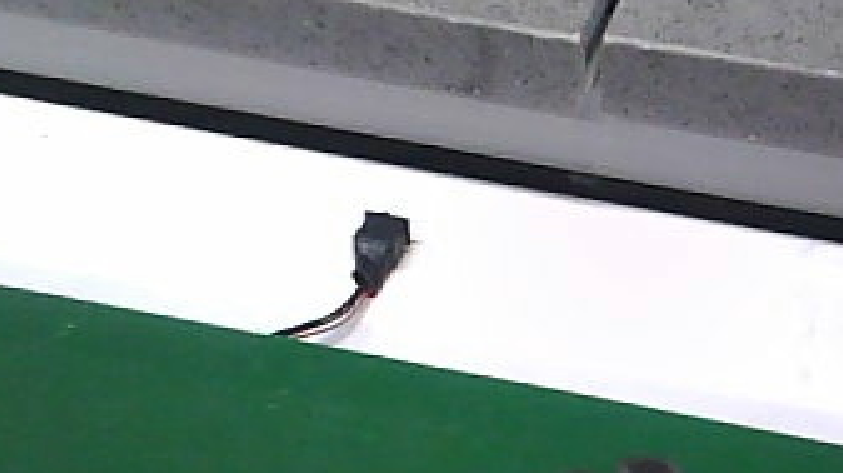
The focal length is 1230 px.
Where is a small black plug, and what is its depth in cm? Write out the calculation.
Pixel: (383, 239)
Edges: (358, 287), (394, 215)
Size in pixels = sqrt((394 - 358)^2 + (287 - 215)^2) = 80 px
True size: about 3.7 cm
Distance from the camera = focal length * true size / size in pixels = 1230 * 3.7 / 80 = 56.9 cm
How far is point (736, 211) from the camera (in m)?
0.574
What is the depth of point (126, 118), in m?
0.611
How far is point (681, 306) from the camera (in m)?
0.528
